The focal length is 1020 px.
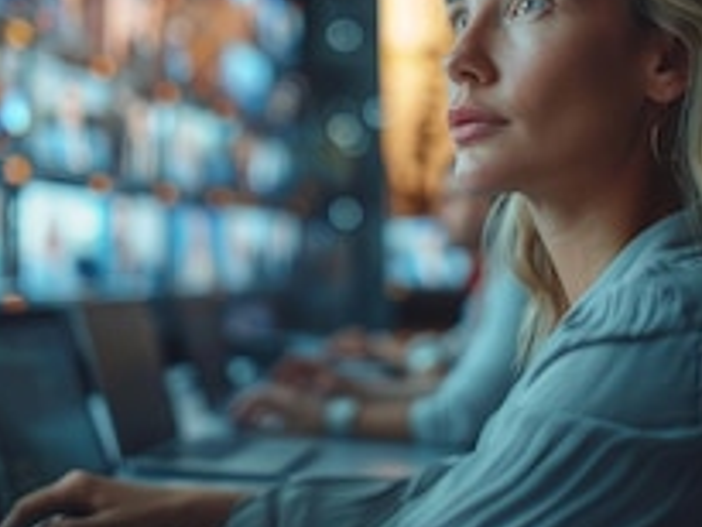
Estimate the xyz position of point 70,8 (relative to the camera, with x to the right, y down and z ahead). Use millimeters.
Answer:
(-663, -616, 2572)

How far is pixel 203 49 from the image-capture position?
11.5 feet

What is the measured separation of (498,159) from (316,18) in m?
3.76

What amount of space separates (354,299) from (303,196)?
19.6 inches

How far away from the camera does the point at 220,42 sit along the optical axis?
144 inches

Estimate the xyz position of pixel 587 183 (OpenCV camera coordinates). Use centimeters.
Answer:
(23, -8, 95)

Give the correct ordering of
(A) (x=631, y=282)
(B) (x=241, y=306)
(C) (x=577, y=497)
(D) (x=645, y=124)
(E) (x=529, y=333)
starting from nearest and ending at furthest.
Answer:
(C) (x=577, y=497), (A) (x=631, y=282), (D) (x=645, y=124), (E) (x=529, y=333), (B) (x=241, y=306)

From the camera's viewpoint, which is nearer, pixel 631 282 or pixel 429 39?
pixel 631 282

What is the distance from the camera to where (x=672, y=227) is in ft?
2.75

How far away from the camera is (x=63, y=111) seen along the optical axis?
8.39ft

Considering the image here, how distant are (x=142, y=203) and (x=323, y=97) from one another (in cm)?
173

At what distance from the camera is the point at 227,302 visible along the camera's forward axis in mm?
3592

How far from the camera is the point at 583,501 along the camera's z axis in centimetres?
61

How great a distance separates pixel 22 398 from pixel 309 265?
3.02m

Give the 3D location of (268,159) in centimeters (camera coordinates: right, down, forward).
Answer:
(-31, -41, 411)

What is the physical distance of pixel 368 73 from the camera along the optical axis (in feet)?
14.8

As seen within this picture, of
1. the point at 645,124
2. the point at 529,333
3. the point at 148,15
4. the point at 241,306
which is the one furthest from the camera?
the point at 241,306

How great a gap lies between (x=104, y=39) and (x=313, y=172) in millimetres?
1815

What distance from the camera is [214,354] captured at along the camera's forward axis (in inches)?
100

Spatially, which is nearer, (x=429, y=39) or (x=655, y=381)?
(x=655, y=381)

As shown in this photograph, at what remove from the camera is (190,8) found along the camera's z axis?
3414 millimetres

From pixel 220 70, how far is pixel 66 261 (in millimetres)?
1299

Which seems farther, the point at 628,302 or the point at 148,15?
the point at 148,15
